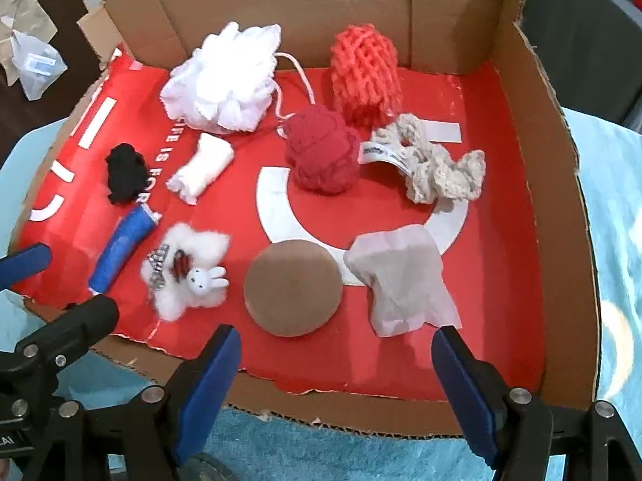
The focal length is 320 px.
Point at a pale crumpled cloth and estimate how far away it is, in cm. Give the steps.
Pixel: (402, 280)
Edges: (385, 231), (414, 330)
Size in the image = sqrt((414 - 385)^2 + (330 - 231)^2) = 103 px
Physical size ≈ 5.4 cm
Depth = focal length * physical size / size in the image = 320 * 5.4 / 103 = 16.8 cm
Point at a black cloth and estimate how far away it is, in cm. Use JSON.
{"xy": [126, 174], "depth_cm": 20.6}
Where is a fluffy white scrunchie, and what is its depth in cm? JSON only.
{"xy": [188, 275], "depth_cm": 16.4}
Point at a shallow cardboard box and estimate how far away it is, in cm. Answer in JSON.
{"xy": [559, 208], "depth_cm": 11.7}
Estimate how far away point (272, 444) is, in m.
0.145
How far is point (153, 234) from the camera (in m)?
0.204
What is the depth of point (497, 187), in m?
0.178
